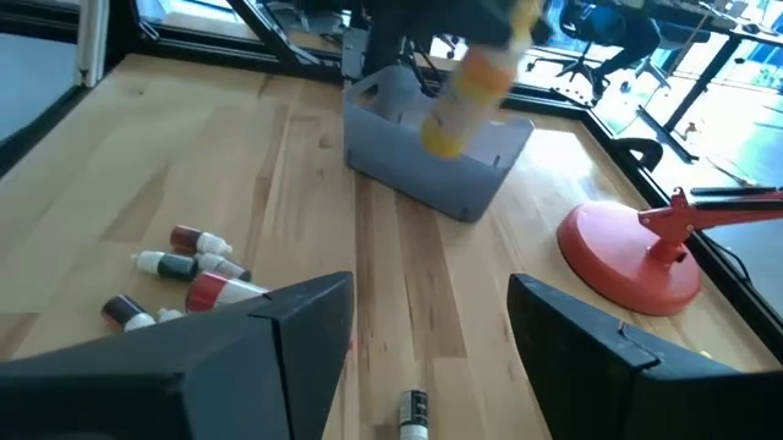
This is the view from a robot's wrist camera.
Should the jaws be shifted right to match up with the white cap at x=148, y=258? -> no
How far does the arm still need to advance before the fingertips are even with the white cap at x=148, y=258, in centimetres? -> approx. 17.7 cm
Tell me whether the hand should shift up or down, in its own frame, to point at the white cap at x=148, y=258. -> down
